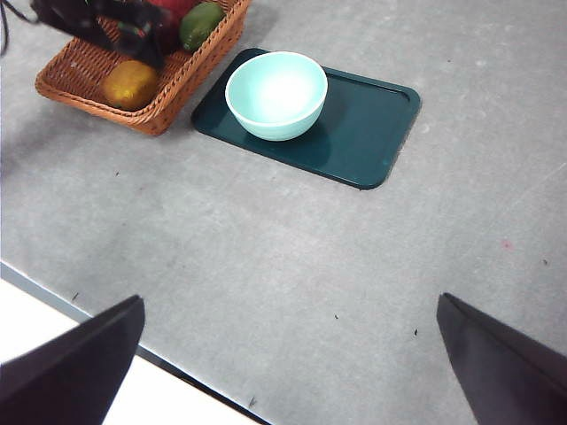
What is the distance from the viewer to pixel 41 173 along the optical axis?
0.51 metres

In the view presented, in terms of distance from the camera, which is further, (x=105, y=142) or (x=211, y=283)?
(x=105, y=142)

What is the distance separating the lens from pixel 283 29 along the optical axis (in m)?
0.61

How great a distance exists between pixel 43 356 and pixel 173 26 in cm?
56.2

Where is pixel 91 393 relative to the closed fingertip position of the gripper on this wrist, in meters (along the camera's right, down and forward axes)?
(-0.049, 0.014, -0.027)

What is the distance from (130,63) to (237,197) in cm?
23.5

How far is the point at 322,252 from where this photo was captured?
0.42 m

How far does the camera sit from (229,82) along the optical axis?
47.5 cm

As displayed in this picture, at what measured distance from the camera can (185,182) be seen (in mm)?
485

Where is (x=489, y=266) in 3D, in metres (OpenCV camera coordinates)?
(0.197, 0.055, 0.398)

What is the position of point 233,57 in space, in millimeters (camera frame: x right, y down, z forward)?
(-85, -228, 593)

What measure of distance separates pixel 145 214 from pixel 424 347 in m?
0.33

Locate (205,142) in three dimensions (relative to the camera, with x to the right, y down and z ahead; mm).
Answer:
(-109, -88, 516)

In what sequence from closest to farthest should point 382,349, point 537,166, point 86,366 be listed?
point 86,366
point 382,349
point 537,166

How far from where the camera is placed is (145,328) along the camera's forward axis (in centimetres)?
39.9

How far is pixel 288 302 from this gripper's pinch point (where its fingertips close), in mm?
283

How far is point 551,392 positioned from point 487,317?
1.15 inches

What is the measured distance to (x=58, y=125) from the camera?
0.55m

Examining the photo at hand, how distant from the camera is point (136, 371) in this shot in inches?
14.94

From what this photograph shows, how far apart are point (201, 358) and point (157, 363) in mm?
44

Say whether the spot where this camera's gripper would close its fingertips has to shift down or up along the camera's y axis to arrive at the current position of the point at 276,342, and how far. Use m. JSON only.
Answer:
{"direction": "down", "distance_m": 0.095}

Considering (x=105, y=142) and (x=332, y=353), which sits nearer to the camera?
(x=332, y=353)

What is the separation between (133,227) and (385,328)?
297 mm

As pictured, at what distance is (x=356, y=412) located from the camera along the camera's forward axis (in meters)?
0.34

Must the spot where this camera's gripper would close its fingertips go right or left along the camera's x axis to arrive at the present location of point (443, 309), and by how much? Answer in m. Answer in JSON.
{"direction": "right", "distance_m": 0.044}

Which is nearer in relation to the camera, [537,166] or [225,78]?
[537,166]

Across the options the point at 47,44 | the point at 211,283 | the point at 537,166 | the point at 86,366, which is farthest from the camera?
the point at 47,44
